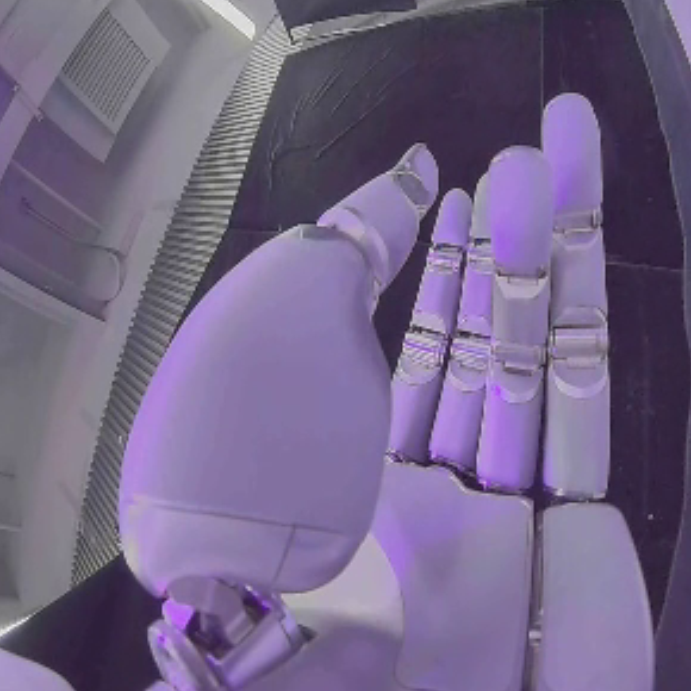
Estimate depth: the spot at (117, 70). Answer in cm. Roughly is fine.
Maybe 130 cm.

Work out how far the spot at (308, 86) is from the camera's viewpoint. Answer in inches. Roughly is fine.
Approximately 43 in.

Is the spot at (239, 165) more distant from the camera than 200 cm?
Nope

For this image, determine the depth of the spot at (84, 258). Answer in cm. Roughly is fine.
The depth is 142 cm.

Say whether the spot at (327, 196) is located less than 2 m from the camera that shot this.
Yep

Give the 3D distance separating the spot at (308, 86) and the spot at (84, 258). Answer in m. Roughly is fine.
I get 1.41 m.

